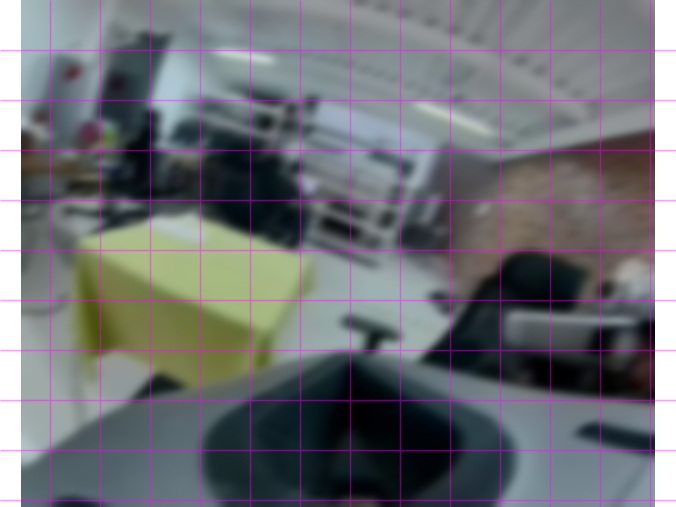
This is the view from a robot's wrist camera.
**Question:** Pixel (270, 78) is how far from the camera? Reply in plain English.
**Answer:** Pixel (270, 78) sits about 12.9 ft away.

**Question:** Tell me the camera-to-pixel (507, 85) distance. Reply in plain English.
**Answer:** It's about 7.4 ft away.

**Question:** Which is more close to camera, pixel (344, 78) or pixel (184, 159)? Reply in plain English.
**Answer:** That would be pixel (184, 159).

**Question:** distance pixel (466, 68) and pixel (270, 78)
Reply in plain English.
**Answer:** They're about 10.9 ft apart.

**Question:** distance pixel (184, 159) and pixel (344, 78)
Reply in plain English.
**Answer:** approx 8.8 ft

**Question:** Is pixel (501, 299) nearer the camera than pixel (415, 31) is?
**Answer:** Yes

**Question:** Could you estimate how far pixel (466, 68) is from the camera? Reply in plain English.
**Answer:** The depth is 7.5 ft.

